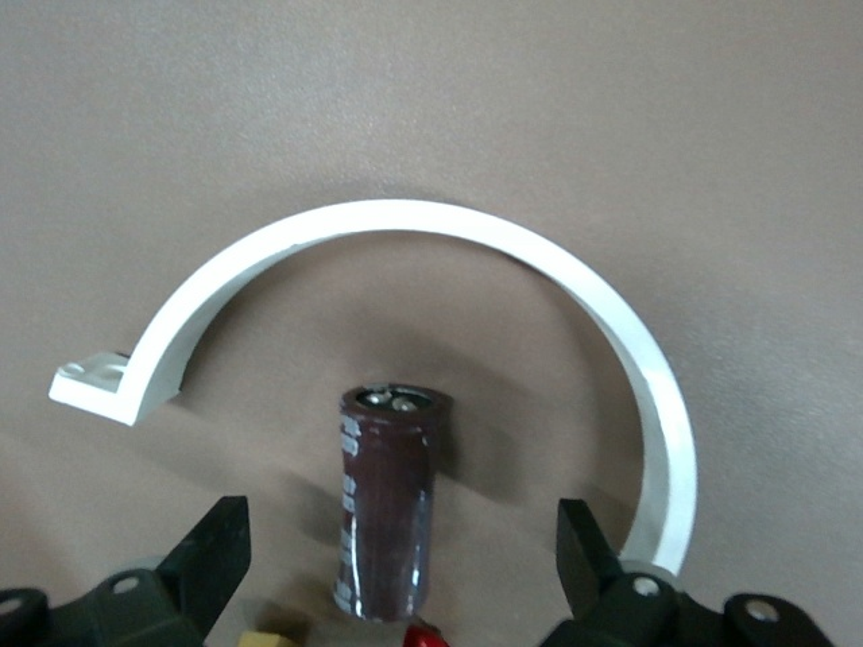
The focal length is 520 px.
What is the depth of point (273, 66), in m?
0.148
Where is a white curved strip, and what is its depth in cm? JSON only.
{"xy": [405, 214], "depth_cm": 13.0}
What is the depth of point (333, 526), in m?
0.174
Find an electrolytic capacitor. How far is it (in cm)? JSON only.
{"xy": [387, 498], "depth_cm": 14.1}
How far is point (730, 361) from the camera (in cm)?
15.5
